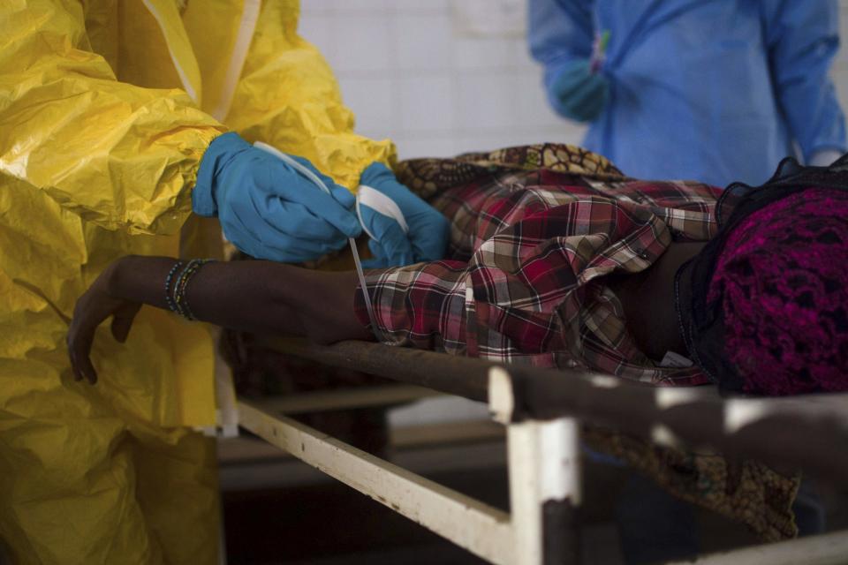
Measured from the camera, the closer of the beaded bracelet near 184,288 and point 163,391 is the beaded bracelet near 184,288.
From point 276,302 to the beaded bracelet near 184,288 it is 0.3 feet.
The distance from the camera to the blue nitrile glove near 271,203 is 3.8 feet.
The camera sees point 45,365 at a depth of 4.3 feet.
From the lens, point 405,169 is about 4.7 feet away.
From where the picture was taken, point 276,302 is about 3.8 feet away.
